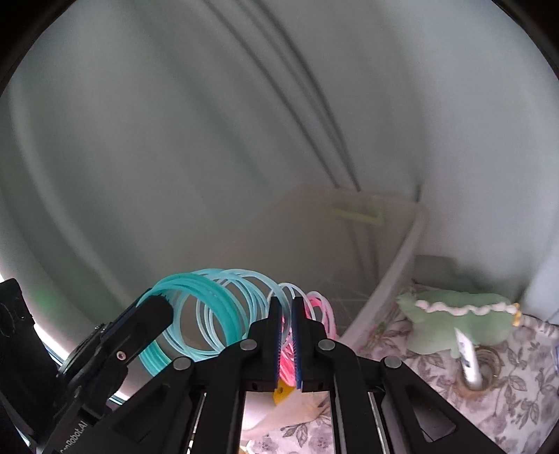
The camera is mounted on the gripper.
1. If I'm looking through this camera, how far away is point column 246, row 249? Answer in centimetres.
about 47.4 centimetres
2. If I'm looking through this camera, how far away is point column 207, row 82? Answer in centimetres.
about 29.3 centimetres
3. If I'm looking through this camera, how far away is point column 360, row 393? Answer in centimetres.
about 5.0 centimetres
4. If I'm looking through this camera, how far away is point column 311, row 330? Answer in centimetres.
about 9.0 centimetres
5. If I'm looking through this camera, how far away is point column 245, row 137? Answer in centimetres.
about 39.5 centimetres
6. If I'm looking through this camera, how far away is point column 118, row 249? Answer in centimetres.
about 30.0 centimetres
